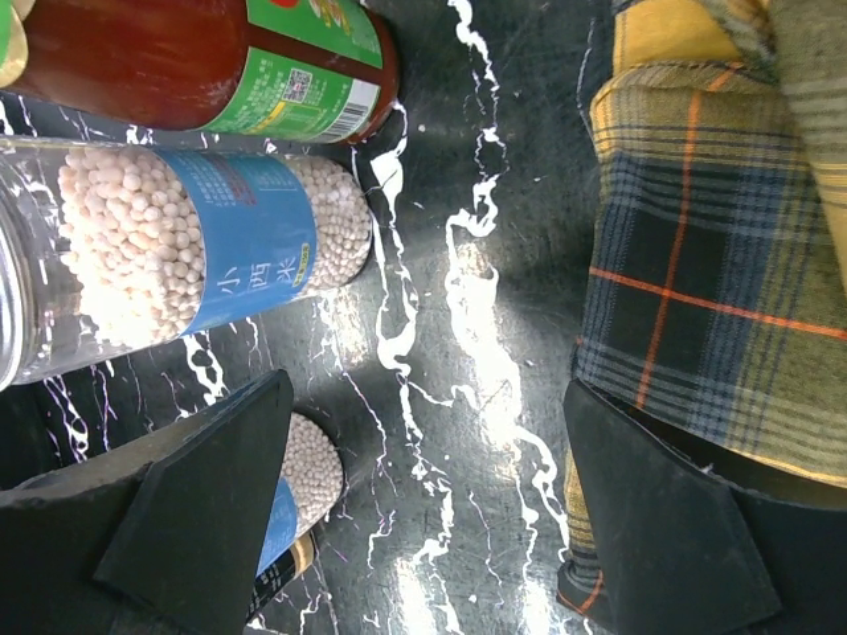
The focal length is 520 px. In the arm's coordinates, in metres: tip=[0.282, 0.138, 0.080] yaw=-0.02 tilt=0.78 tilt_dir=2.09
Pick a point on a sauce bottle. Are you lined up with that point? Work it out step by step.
Sauce bottle: pixel (281, 69)
Where the gripper would land if lowered vertically: (502, 338)
Gap right in the image ≈ -0.040 m
Gap up in the image ≈ 0.089 m
Image right, in the arm's axes = (cos(yaw), sin(yaw)) = (cos(-0.02), sin(-0.02)) = (1.000, -0.020)
Image up, in the arm's axes = (-sin(yaw), cos(yaw)) = (0.020, 1.000)
Move = gap right × image right + gap up × image up = -0.040 × (1.000, -0.020) + 0.089 × (0.020, 1.000) = (-0.038, 0.090) m
Goal = tip + move = (0.282, 0.138) + (-0.038, 0.090) = (0.244, 0.228) m
Length of the move = √((-0.038)² + 0.090²) = 0.098 m
Lined up (within 0.02 m)? 0.098 ≥ 0.02, so no
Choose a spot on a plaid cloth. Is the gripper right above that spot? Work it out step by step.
Plaid cloth: pixel (716, 323)
Where the gripper would land if lowered vertically: (502, 338)
Gap right in the image ≈ 0.074 m
Gap up in the image ≈ 0.017 m
Image right, in the arm's axes = (cos(yaw), sin(yaw)) = (cos(-0.02), sin(-0.02)) = (1.000, -0.020)
Image up, in the arm's axes = (-sin(yaw), cos(yaw)) = (0.020, 1.000)
Move = gap right × image right + gap up × image up = 0.074 × (1.000, -0.020) + 0.017 × (0.020, 1.000) = (0.074, 0.016) m
Goal = tip + move = (0.282, 0.138) + (0.074, 0.016) = (0.356, 0.154) m
Length of the move = √(0.074² + 0.016²) = 0.076 m
Lined up (within 0.02 m)? 0.076 ≥ 0.02, so no
